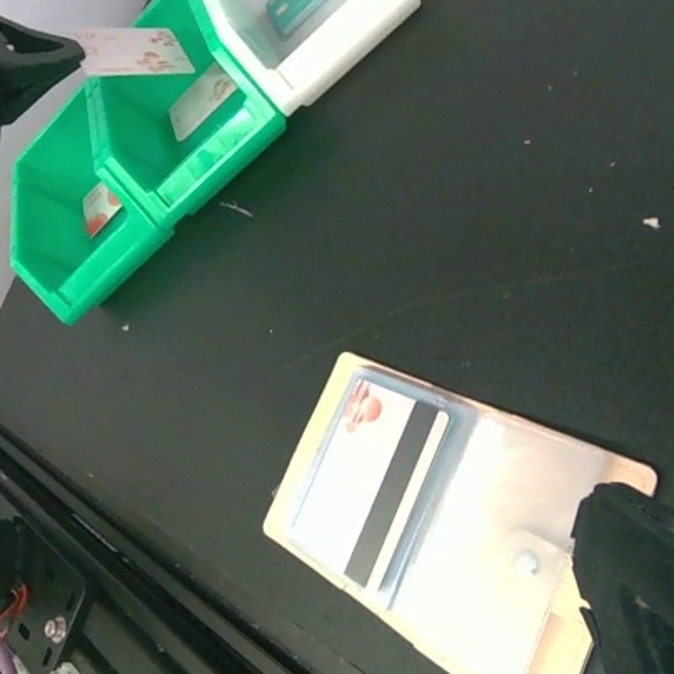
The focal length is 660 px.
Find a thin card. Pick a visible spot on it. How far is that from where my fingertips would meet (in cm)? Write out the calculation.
Where the fingertips would meet: pixel (269, 521), depth ≈ 9.6 cm
Thin card: pixel (117, 50), depth ≈ 47.5 cm
Forward = object depth - fingertip depth = 47.5 - 9.6 = 37.9 cm
Right of the fingertips ≈ -9.9 cm
Down from the fingertips ≈ -21.1 cm
Distance = √(forward² + right² + down²) = √(37.9² + (-9.9)² + (-21.1)²) = 44.5 cm
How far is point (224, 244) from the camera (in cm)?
47.2
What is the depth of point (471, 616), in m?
0.255
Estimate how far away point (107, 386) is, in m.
0.502
